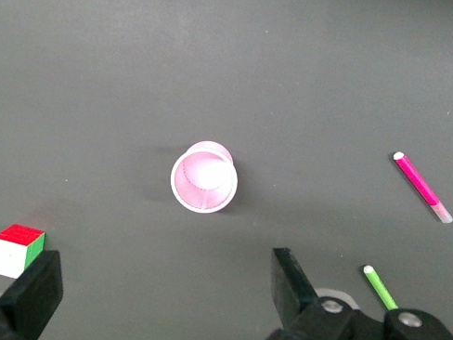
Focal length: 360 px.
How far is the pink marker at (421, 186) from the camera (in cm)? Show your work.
Real size: about 13.7 cm
Edges: (396, 152), (448, 222)
Size in the image = sqrt((448 - 396)^2 + (222 - 152)^2) = 87 px
Depth = focal length * real size / size in the image = 360 * 13.7 / 87 = 56.7 cm
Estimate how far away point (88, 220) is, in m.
0.610
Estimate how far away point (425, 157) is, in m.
0.543
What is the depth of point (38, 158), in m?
0.606
